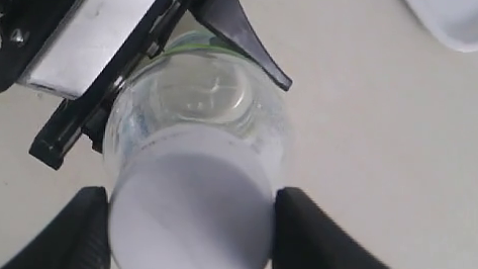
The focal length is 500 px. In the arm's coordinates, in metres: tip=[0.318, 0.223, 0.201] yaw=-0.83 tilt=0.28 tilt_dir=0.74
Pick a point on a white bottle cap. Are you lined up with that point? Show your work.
White bottle cap: at (190, 230)
Where the gripper would land: (183, 107)
Offset right in the picture ~ -0.001 m
Offset up in the picture ~ 0.006 m (as if seen from straight overhead; perspective puts the point's pixel below the landing spot)
Picture right, in the arm's axes = (cos(yaw), sin(yaw)) = (cos(-0.83), sin(-0.83)) = (0.675, -0.738)
Picture up, in the arm's axes = (-sin(yaw), cos(yaw)) = (0.738, 0.675)
Move = offset right * picture right + offset up * picture up = -0.001 * (0.675, -0.738) + 0.006 * (0.738, 0.675) = (0.004, 0.005) m
Target = tip + move = (0.318, 0.223) + (0.004, 0.005) = (0.322, 0.228) m
Length of the move = sqrt(0.004**2 + 0.005**2) = 0.006 m
Lined up (within 0.02 m)? 0.006 < 0.02, so yes
